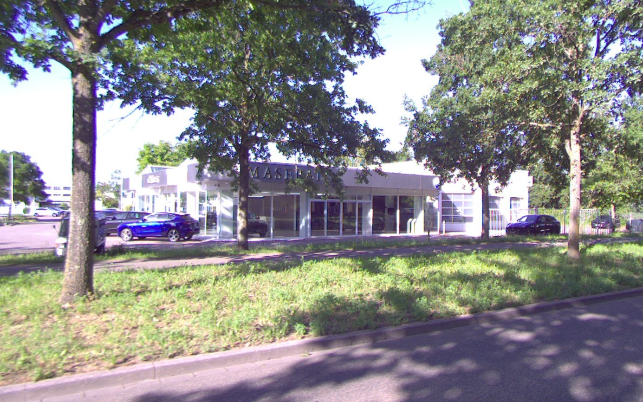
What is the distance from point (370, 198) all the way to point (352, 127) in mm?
17890

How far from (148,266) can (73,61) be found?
4.29 m

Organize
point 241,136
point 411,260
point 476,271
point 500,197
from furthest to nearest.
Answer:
point 500,197
point 241,136
point 411,260
point 476,271

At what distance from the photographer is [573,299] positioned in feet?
24.7

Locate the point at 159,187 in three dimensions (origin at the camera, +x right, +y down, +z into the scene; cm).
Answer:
(-1321, -106, 3750)

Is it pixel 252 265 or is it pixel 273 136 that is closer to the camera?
pixel 252 265

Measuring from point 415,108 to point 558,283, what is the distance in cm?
1377

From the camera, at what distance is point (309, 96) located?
53.2 feet

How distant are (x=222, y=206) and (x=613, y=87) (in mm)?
21529

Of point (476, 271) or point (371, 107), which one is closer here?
point (476, 271)

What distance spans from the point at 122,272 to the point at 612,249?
12.9 meters

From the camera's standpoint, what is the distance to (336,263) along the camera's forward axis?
34.1 ft

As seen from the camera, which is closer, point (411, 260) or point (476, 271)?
point (476, 271)

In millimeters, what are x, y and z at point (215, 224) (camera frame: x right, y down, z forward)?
(-6429, 1376, 27885)

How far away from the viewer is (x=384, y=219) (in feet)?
133

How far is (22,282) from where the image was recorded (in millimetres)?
7644

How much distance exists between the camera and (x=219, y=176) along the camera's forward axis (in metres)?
26.7

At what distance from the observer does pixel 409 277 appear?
8970 mm

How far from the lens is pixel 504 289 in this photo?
7603 mm

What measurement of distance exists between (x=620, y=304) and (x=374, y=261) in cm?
506

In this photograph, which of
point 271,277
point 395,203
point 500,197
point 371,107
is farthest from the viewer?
point 500,197

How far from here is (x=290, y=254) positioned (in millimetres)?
12388

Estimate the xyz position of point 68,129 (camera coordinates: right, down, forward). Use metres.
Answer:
(-3.60, -0.97, 6.53)
